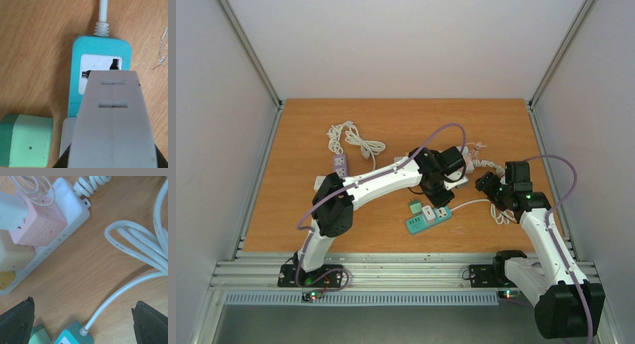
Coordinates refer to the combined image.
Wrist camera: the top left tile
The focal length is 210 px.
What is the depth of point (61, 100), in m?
0.201
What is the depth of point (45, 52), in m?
0.190
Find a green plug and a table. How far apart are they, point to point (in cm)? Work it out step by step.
Green plug: at (23, 141), depth ≈ 17.5 cm
Table: at (5, 7), depth ≈ 17.7 cm
Offset in the image plane ≈ 11.4 cm
Depth offset = 17.7 - 17.5 = 0.2 cm
Total distance = sqrt(offset in the image plane^2 + depth offset^2) = sqrt(11.4^2 + 0.2^2) = 11.4 cm
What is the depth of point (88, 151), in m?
0.051
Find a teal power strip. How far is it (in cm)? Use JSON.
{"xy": [102, 53], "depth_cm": 16.8}
